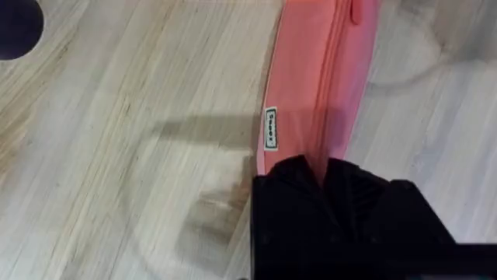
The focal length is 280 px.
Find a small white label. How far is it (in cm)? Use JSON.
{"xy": [270, 128], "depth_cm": 21.5}
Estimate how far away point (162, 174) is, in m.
0.28
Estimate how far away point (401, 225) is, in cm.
13.2
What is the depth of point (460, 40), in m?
0.29
